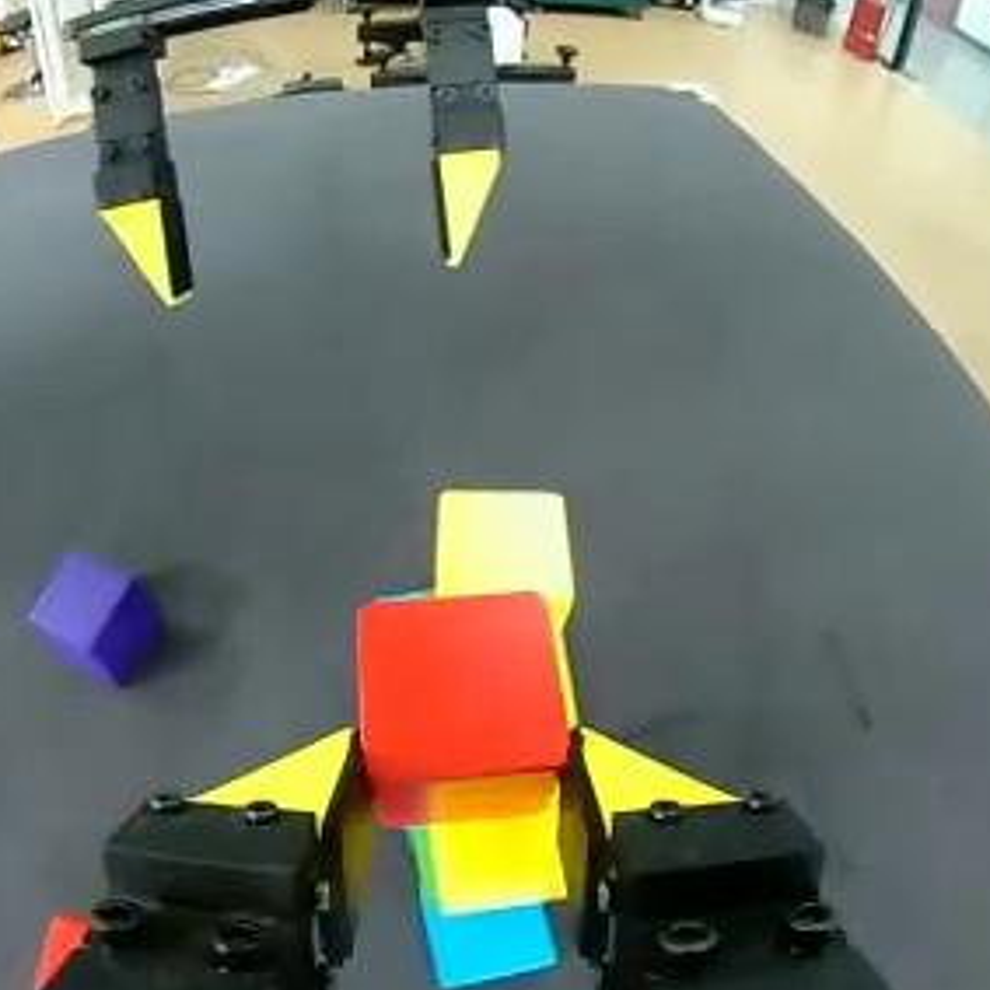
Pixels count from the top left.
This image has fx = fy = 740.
Which way, left or right in the camera view, would the purple cube at x=99, y=620 need to slide to close the horizontal gap with the red cube at x=463, y=704?
right
True or false: from the camera, it is false that the purple cube at x=99, y=620 is right of the red cube at x=463, y=704?
true
